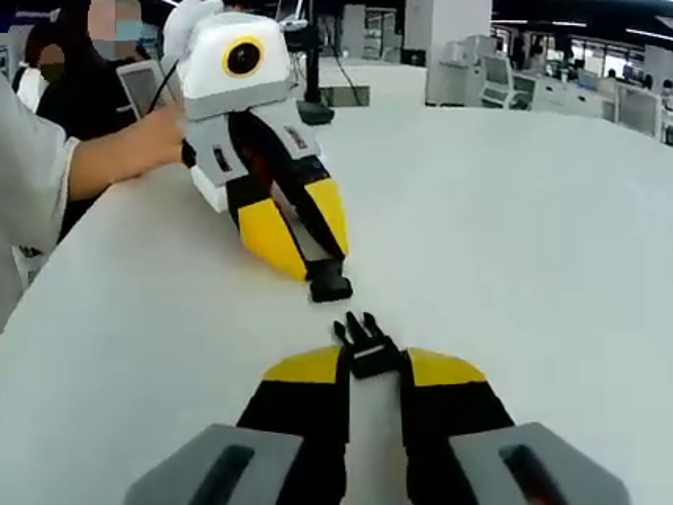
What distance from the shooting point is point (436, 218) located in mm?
245

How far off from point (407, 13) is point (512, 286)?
5.710 meters

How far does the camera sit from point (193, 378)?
12.9cm

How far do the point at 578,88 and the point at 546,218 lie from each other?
2734 mm

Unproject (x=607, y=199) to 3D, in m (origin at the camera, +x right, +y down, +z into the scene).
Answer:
(0.299, -0.049, 0.274)

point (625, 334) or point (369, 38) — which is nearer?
point (625, 334)

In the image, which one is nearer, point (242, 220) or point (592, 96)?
point (242, 220)

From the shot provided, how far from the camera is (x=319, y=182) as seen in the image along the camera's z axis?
0.196m

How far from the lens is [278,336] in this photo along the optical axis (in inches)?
5.99

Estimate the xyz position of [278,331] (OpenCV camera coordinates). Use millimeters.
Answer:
(-28, 38, 155)

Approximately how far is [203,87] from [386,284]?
16.7cm

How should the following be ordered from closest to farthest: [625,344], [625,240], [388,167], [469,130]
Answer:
[625,344] < [625,240] < [388,167] < [469,130]

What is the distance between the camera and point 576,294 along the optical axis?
6.43 inches

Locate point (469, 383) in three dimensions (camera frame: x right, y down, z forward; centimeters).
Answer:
(3.7, 4.0, 8.6)

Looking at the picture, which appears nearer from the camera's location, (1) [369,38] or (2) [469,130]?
(2) [469,130]

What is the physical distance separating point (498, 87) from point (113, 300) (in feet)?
11.626

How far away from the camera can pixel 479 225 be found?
0.772ft

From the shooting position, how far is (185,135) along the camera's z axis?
0.648ft

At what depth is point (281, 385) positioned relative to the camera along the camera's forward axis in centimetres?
8.7

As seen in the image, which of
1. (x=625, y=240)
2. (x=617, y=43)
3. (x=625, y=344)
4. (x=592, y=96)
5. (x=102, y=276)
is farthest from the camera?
(x=617, y=43)

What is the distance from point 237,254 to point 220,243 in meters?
0.020

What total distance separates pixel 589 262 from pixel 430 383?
7.17 inches

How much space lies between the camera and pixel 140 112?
1.255 meters
